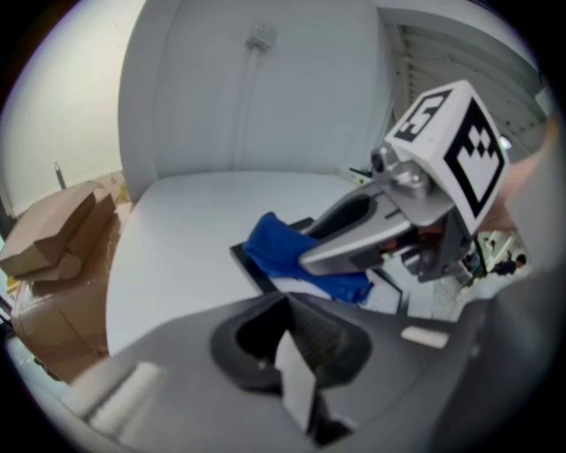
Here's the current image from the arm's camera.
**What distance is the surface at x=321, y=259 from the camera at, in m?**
Approximately 0.103 m.

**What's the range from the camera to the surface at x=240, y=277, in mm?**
It's roughly 130 mm from the lens.

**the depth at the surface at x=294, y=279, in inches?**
That's 5.3 in.

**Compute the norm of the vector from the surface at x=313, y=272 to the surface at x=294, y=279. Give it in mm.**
Best guess: 26 mm.

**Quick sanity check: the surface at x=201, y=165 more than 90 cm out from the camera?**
no

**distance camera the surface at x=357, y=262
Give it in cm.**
Around 9.0 cm.

